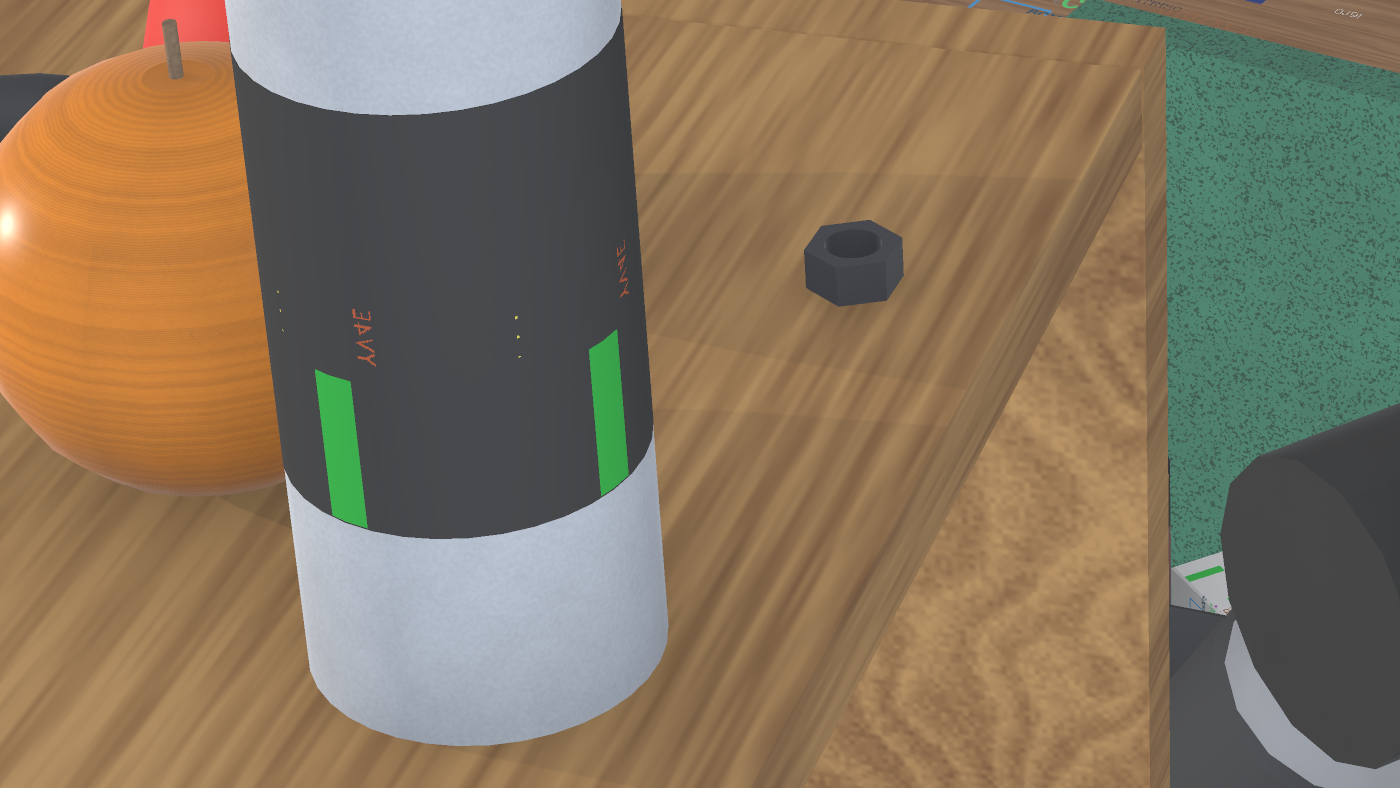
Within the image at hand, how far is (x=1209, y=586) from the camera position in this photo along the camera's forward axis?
5.410 feet

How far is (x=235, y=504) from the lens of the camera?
79.7 cm

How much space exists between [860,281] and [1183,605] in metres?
0.84

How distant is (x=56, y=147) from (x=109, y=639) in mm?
83

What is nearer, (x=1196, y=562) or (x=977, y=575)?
(x=977, y=575)

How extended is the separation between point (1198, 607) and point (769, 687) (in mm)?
925

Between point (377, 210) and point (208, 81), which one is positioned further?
point (208, 81)

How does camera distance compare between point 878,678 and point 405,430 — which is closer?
point 405,430

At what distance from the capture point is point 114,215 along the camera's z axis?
754 millimetres

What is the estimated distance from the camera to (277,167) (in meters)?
0.69

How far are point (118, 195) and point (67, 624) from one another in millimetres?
74

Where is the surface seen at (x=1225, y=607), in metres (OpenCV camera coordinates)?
(0.189, 0.077, 1.637)

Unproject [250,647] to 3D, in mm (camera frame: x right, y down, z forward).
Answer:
(-75, 42, 759)

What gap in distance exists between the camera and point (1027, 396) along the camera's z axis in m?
0.96

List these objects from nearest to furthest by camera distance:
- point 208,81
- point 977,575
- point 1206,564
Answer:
1. point 208,81
2. point 977,575
3. point 1206,564

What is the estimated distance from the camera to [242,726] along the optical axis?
2.428 ft

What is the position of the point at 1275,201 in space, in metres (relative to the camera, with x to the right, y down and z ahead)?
(0.208, -0.070, 1.647)

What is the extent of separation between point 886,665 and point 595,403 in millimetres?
316

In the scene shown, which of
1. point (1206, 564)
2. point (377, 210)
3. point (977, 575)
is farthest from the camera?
point (1206, 564)

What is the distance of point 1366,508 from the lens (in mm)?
1131

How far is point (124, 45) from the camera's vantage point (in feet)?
3.11

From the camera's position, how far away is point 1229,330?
1688 mm

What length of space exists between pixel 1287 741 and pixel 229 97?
1.693ft
